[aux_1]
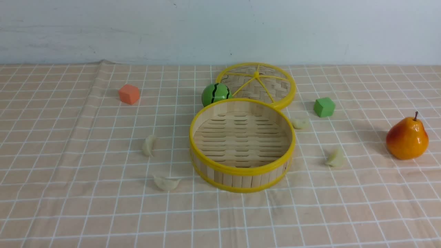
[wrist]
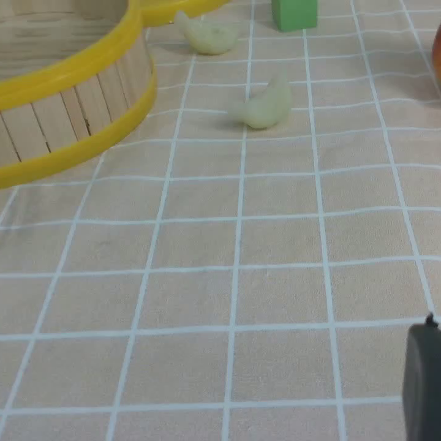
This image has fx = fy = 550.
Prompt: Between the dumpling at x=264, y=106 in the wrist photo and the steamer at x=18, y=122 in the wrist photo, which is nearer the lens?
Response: steamer

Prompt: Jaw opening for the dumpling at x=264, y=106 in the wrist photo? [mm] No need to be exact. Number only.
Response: 29

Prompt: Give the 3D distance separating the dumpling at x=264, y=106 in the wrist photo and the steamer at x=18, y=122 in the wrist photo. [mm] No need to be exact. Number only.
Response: 166

